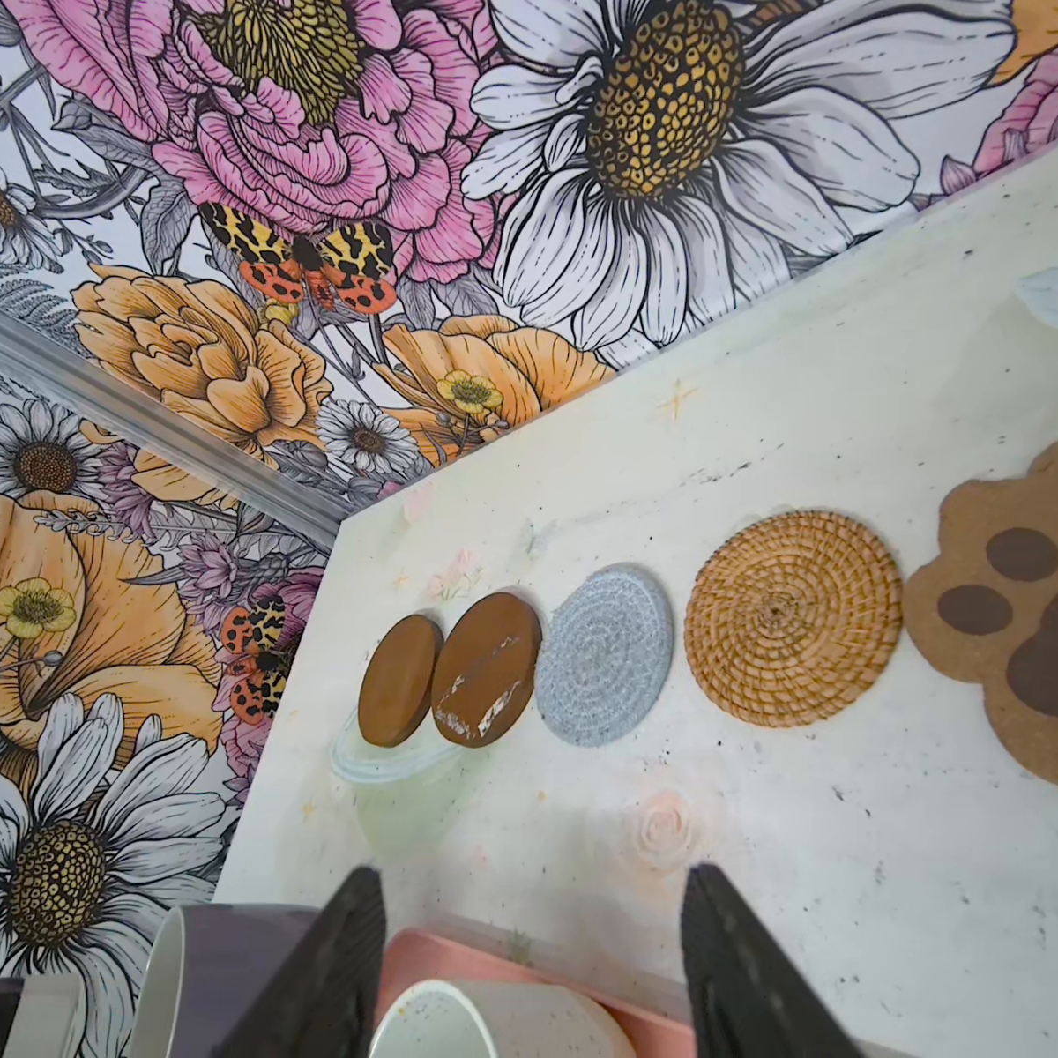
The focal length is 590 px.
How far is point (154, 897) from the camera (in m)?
0.64
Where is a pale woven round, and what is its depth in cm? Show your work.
Location: (792, 622)
Edge pixels: (685, 618), (901, 618)
Apparent span = 901 - 685 = 216 px
Actual span ≈ 10.4 cm
Distance = focal length * actual span / apparent span = 590 * 10.4 / 216 = 28.4 cm
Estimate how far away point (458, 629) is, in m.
0.48
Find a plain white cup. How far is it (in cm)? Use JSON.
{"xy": [451, 1019], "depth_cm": 23.8}
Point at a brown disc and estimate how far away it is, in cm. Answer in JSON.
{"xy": [487, 666], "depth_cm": 43.3}
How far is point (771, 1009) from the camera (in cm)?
6.4
